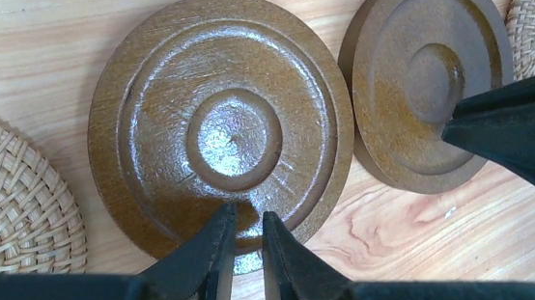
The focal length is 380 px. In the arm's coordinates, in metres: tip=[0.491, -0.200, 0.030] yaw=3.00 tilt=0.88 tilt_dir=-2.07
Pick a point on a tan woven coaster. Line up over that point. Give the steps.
Tan woven coaster: at (7, 217)
Where the gripper would land: (241, 212)
Offset right in the image ≈ -0.083 m
Offset up in the image ≈ 0.002 m
Image right, in the arm's axes = (cos(yaw), sin(yaw)) = (cos(3.00), sin(3.00)) = (-0.990, 0.141)
Image up, in the arm's axes = (-sin(yaw), cos(yaw)) = (-0.141, -0.990)
Move = offset right × image right + offset up × image up = -0.083 × (-0.990, 0.141) + 0.002 × (-0.141, -0.990) = (0.082, -0.014) m
New position = tip + move = (0.491, -0.200) + (0.082, -0.014) = (0.573, -0.214) m
Distance to move = √(0.082² + (-0.014)²) = 0.083 m
Lined up before moving (within 0.02 m)? 0.083 ≥ 0.02, so no
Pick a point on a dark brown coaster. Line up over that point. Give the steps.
Dark brown coaster: at (426, 46)
Where the gripper would land: (241, 212)
Offset right in the image ≈ 0.094 m
Offset up in the image ≈ 0.076 m
Image right, in the arm's axes = (cos(yaw), sin(yaw)) = (cos(3.00), sin(3.00)) = (-0.990, 0.141)
Image up, in the arm's axes = (-sin(yaw), cos(yaw)) = (-0.141, -0.990)
Move = offset right × image right + offset up × image up = 0.094 × (-0.990, 0.141) + 0.076 × (-0.141, -0.990) = (-0.104, -0.062) m
New position = tip + move = (0.491, -0.200) + (-0.104, -0.062) = (0.387, -0.262) m
Distance to move = √((-0.104)² + (-0.062)²) = 0.121 m
Lined up before moving (within 0.02 m)? 0.121 ≥ 0.02, so no
